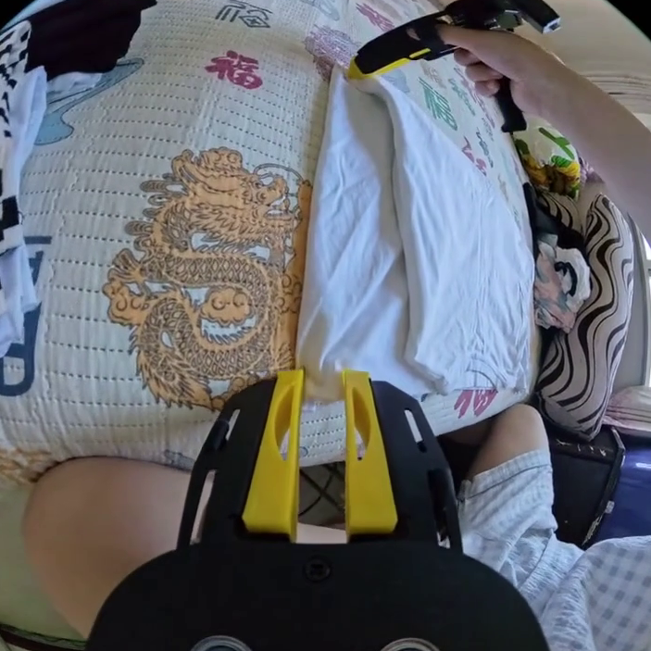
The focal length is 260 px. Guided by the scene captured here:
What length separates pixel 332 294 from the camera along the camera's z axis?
0.217 metres

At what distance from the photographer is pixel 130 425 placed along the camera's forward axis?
0.431ft

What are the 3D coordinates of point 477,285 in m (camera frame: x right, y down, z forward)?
(0.258, -0.075, 0.402)

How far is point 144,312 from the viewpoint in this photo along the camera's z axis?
0.135m

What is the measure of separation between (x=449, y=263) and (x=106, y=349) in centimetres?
38.8

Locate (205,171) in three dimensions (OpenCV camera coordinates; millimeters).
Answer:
(-85, -113, 160)

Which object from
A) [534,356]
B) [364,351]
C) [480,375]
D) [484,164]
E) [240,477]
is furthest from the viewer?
[534,356]

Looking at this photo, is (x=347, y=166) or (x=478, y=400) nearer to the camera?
(x=347, y=166)

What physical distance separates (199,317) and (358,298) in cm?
13.6

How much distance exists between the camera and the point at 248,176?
182 mm

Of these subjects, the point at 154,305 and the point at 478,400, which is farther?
the point at 478,400

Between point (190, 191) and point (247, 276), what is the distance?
0.074 metres

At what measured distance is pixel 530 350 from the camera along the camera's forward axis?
694 mm

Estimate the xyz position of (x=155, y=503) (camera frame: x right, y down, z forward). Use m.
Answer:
(-0.115, 0.113, 0.122)

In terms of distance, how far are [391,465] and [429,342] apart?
253 mm

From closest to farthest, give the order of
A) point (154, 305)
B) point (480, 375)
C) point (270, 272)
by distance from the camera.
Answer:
point (154, 305), point (270, 272), point (480, 375)

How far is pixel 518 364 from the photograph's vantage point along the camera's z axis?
21.10 inches

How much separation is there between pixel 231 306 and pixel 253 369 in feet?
0.156

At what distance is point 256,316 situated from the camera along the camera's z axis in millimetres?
185

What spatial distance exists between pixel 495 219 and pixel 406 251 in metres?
0.394

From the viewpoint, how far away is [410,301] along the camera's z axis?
277mm

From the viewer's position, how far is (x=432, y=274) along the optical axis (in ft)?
0.961
